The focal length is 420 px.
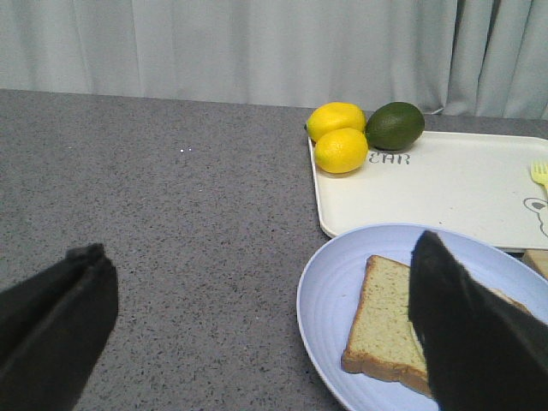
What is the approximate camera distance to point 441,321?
8.9cm

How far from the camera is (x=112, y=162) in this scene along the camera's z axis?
548 mm

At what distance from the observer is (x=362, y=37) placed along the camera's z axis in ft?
2.234

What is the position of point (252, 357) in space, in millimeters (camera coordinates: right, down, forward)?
(-17, 130, 321)

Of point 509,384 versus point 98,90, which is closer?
point 509,384

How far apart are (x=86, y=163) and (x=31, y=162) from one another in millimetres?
67

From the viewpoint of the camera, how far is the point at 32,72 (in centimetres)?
71.0

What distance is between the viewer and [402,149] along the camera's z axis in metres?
0.623

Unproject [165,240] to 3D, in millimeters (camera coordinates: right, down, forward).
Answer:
(-111, 55, 427)

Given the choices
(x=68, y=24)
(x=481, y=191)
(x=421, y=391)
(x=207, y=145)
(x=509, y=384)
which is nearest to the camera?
(x=509, y=384)

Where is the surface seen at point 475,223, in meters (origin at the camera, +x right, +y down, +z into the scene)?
(0.226, 0.042, 0.476)

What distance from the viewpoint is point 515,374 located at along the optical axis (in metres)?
0.069

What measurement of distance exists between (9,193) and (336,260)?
374mm

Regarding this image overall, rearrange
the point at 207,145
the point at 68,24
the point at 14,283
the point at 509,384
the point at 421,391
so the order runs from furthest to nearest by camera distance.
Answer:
1. the point at 68,24
2. the point at 207,145
3. the point at 14,283
4. the point at 421,391
5. the point at 509,384

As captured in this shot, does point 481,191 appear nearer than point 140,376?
No

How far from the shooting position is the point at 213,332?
0.338 metres

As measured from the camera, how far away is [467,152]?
62.4 cm

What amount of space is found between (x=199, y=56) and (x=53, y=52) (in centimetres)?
23.7

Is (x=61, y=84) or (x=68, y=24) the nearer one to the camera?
(x=68, y=24)

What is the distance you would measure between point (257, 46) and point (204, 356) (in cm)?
51.4

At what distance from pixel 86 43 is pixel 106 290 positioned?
2.266 ft

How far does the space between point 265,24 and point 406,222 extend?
1.283 feet

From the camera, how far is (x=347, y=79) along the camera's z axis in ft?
2.363
